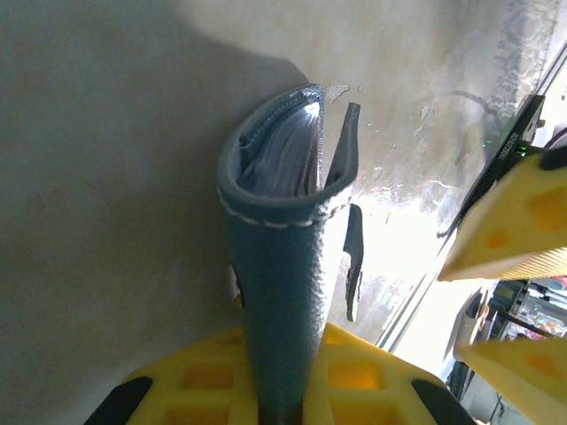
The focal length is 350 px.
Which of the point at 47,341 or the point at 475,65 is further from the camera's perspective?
the point at 475,65

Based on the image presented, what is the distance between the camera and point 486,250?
0.089 metres

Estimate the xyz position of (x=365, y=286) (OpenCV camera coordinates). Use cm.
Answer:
(4.9, 4.0, 19.6)

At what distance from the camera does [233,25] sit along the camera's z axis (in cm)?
8.0

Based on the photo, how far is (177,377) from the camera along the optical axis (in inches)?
2.55

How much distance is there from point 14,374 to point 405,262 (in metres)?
0.217

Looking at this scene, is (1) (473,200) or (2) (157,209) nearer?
(2) (157,209)

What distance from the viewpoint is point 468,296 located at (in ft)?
1.607

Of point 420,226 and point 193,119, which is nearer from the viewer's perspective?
point 193,119

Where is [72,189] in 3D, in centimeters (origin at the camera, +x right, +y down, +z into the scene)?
(-3.9, -0.5, 6.6)

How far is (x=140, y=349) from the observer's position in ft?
0.299

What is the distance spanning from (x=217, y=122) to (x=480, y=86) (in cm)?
21.8

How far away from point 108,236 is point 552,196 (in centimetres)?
10.6

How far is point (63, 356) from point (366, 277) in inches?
5.92

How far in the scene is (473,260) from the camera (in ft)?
0.296

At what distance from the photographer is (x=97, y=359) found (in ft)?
0.270

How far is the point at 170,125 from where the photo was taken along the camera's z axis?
0.076 meters

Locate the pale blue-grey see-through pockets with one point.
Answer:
(283, 150)
